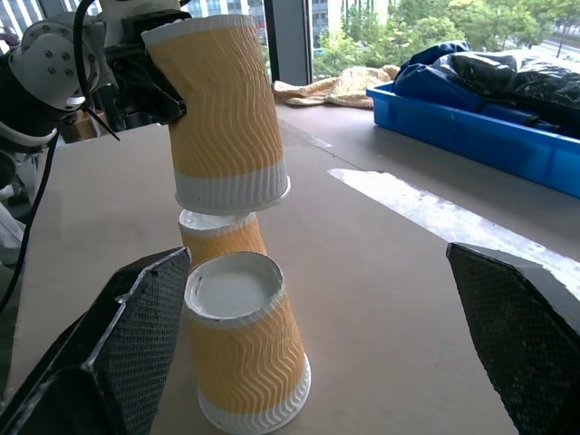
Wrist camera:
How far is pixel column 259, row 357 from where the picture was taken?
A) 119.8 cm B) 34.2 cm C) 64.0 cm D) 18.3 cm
D) 18.3 cm
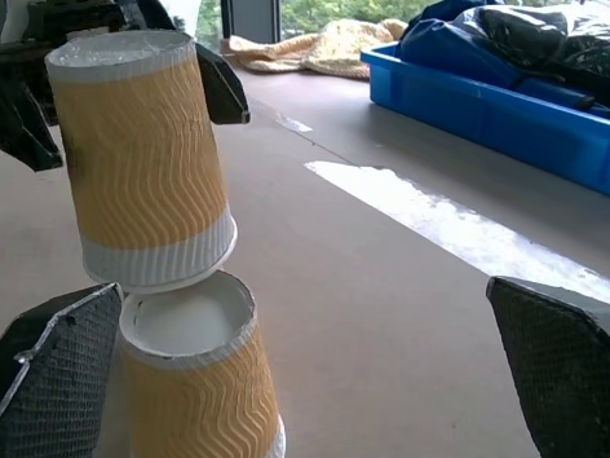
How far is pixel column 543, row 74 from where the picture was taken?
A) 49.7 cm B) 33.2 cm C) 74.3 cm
A) 49.7 cm
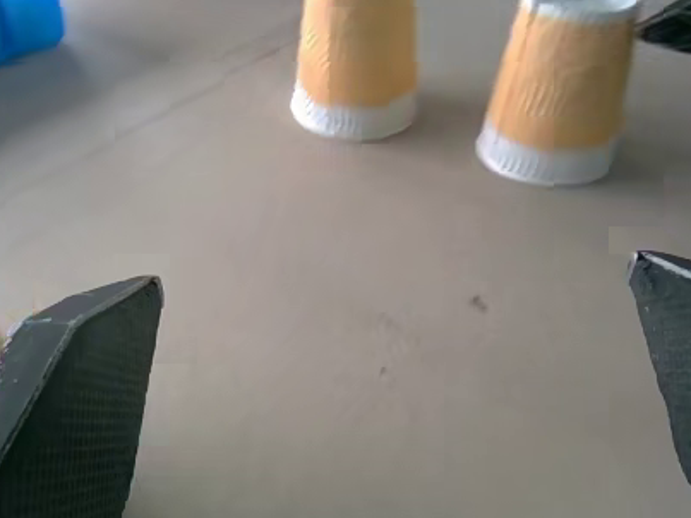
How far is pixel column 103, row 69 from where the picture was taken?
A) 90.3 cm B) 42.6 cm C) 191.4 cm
B) 42.6 cm
